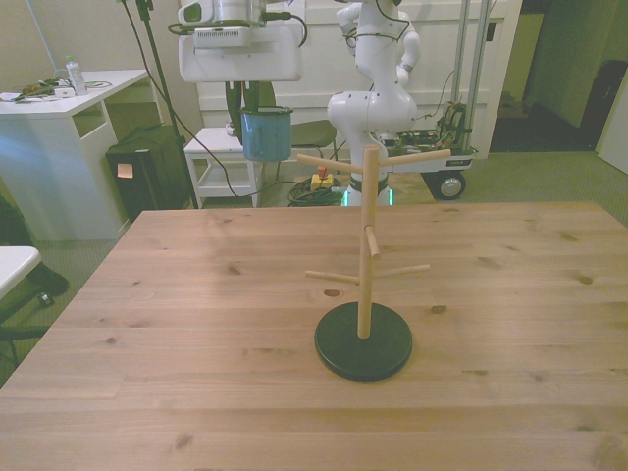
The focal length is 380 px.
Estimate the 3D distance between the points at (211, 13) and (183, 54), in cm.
8.4
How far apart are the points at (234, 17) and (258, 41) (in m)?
0.05
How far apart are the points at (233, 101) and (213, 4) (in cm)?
13.5
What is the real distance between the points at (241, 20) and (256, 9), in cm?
2.9
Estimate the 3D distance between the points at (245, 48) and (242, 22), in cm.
3.7
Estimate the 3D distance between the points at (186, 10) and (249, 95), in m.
0.15
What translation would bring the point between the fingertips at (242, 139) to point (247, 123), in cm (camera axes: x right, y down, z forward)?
1.1, -2.3, -1.7
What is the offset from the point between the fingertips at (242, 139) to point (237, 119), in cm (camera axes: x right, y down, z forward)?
-0.4, -2.9, -2.0
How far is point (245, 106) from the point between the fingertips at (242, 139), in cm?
5.6
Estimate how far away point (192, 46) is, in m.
0.60
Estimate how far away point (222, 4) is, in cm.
54.2
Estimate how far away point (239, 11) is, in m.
0.55
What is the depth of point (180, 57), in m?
0.60
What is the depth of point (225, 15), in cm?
54.6
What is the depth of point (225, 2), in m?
0.54
